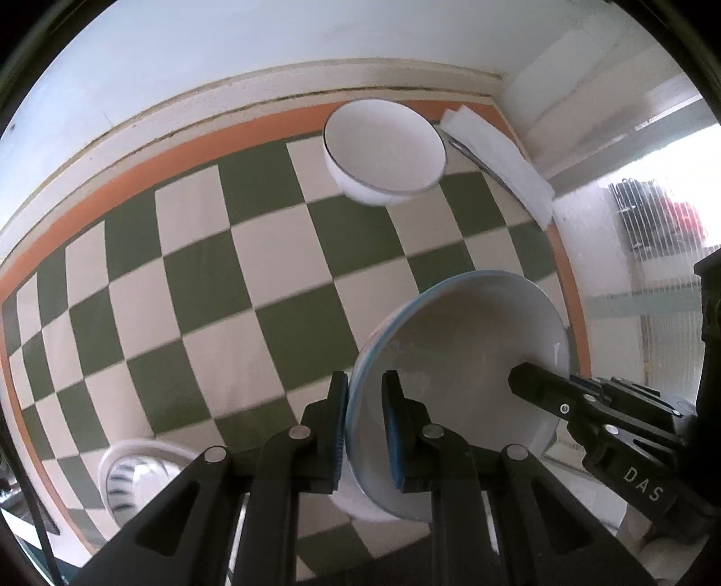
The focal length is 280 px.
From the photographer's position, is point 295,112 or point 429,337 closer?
point 429,337

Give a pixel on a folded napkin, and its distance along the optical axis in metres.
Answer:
(500,162), 0.296 metres

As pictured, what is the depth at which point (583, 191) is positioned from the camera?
343mm

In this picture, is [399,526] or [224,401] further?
[399,526]

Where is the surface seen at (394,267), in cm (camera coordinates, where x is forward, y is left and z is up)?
(26.2, -3.1, 3.5)

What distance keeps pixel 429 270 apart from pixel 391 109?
16.7 centimetres

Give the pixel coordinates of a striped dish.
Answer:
(135, 478)

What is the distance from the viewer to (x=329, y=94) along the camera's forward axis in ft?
0.881

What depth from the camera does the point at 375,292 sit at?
0.256 meters

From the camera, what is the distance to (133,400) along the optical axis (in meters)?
0.190

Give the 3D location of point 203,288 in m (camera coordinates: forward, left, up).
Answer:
(0.220, 0.142, 0.014)

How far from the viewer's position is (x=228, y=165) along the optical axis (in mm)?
234

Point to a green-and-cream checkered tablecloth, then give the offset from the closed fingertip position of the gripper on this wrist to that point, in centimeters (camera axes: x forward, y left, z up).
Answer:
(235, 289), offset (9.6, 11.2, 4.8)

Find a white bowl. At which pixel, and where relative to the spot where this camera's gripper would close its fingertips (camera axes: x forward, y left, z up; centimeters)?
[385, 151], offset (10.5, -2.3, 18.0)

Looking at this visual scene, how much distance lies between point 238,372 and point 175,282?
10.3 centimetres

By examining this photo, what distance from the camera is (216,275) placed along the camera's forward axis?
0.224m

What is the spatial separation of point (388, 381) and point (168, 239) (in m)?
0.245

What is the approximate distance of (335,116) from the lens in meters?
0.200

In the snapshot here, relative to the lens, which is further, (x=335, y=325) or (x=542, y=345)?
(x=335, y=325)

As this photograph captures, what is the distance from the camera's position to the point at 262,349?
22.8 centimetres

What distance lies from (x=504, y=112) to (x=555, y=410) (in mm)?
480
